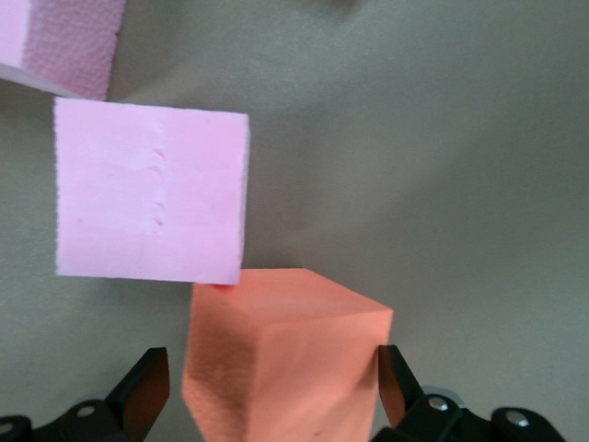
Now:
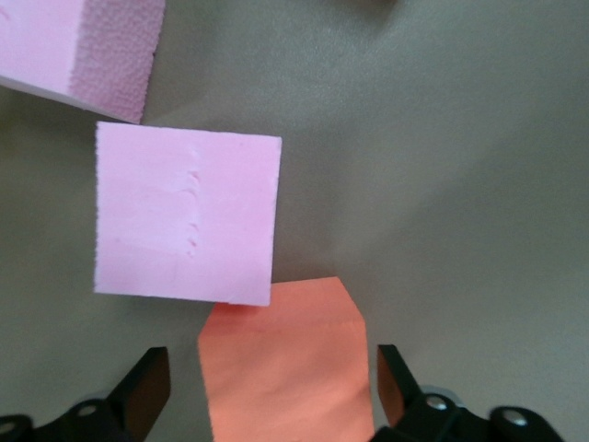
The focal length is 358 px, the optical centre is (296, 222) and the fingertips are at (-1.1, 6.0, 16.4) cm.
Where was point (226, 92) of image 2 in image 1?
[193, 74]
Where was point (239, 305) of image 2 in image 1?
[210, 287]
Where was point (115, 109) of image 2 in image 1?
[76, 88]
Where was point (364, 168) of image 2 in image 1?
[335, 151]
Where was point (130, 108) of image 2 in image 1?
[92, 88]
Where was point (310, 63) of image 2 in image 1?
[278, 46]
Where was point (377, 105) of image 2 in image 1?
[346, 89]
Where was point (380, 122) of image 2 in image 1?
[349, 106]
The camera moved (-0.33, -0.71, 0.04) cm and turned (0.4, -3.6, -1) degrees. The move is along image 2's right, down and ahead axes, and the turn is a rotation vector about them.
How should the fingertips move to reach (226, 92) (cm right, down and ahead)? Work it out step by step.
In image 1: (193, 74)
Lens distortion: small
With the camera's turn undone = (193, 74) rotated by (-0.4, 3.6, 1) degrees = (220, 78)
Shift in y = 78 − 92 = -14 px
Pixels from centre = 78 − 222 = -144 px
Depth = (focal length × move down − pixels from centre × move ahead) / shift = (358 × (-0.71) − (-144) × 0.04) / (-14) = (-254.18 − (-5.76)) / (-14) = -248.42 / (-14) = 17.7 cm
Right of the camera = (x − centre x) × depth / focal length = (226 − 296) × 17.7 / 358 = -3.5 cm
Down from the camera = (y − centre y) × depth / focal length = (92 − 222) × 17.7 / 358 = -6.4 cm
Offset = (right, down, depth) − fingertips = (-3.5, -6.4, 17.7) − (-1.1, 6.0, 16.4) = (-2.4, -12.4, 1.3) cm
Is that point where the fingertips would close? no
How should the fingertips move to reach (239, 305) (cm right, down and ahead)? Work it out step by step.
In image 1: (210, 287)
Lens distortion: small
With the camera's turn undone = (210, 287) rotated by (-0.4, 3.6, 1) degrees = (232, 287)
Shift in y = 287 − 305 = -18 px
Pixels from centre = 287 − 222 = 65 px
Depth = (focal length × move down − pixels from centre × move ahead) / shift = (358 × (-0.71) − 65 × 0.04) / (-18) = (-254.18 − 2.6) / (-18) = -256.78 / (-18) = 14.3 cm
Right of the camera = (x − centre x) × depth / focal length = (239 − 296) × 14.3 / 358 = -2.3 cm
Down from the camera = (y − centre y) × depth / focal length = (305 − 222) × 14.3 / 358 = 3.3 cm
Offset = (right, down, depth) − fingertips = (-2.3, 3.3, 14.3) − (-1.1, 6.0, 16.4) = (-1.2, -2.7, -2.1) cm
Is that point where the fingertips would close? no
